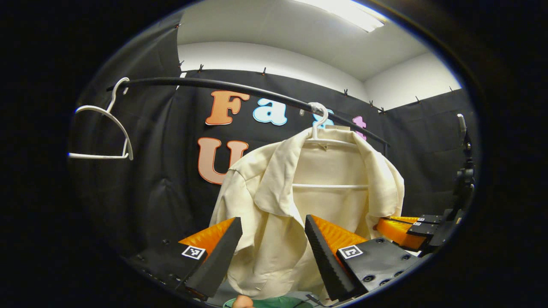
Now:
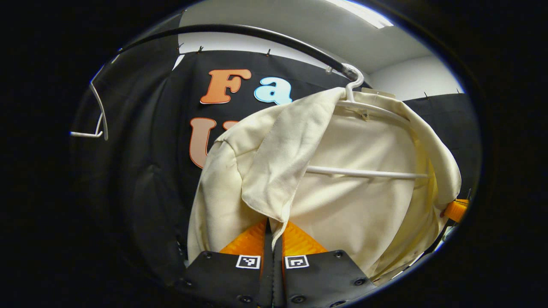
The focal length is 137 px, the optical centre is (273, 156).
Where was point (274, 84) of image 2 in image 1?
[270, 104]
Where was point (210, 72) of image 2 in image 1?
[213, 94]
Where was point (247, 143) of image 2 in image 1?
[250, 172]
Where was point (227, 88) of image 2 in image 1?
[229, 109]
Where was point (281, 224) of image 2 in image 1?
[267, 215]
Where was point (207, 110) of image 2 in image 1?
[212, 130]
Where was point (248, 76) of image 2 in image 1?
[247, 97]
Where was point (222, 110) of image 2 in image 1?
[226, 130]
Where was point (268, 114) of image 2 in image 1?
[262, 153]
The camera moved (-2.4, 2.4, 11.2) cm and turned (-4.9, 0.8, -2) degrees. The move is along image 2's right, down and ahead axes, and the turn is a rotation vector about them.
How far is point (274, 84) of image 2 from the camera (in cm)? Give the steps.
Match in image 1: (270, 104)
Lens distortion: too large to triangulate
Depth: about 76.9 cm
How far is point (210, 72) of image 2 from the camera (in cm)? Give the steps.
Match in image 1: (213, 94)
Lens distortion: too large to triangulate
Depth: about 68.0 cm
